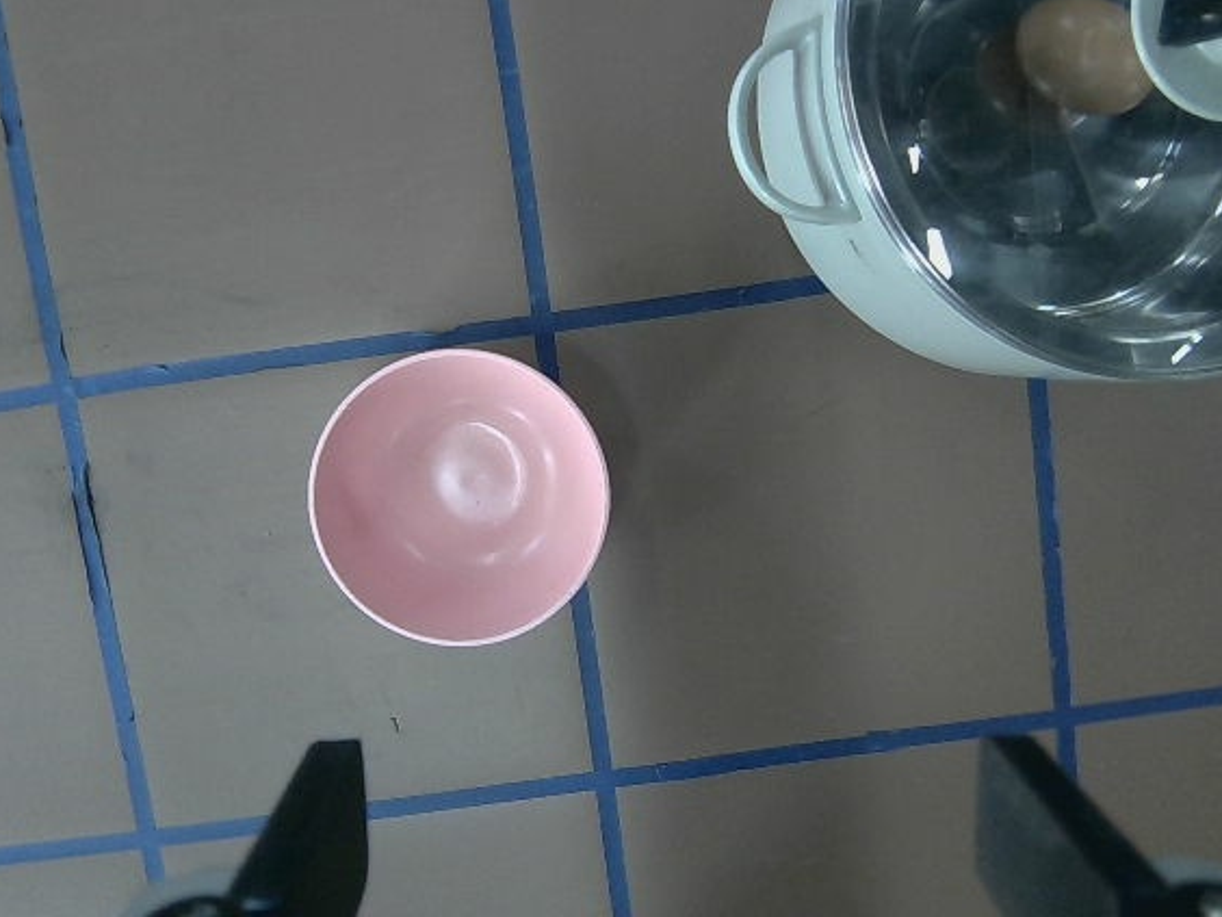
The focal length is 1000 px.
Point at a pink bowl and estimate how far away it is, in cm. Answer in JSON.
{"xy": [458, 493], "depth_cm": 49.6}
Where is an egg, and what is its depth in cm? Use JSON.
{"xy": [1073, 40], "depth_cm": 41.2}
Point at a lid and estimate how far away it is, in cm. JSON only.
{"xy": [1093, 222], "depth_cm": 43.4}
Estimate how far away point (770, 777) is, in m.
0.518
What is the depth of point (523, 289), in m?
0.492
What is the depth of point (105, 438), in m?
0.499
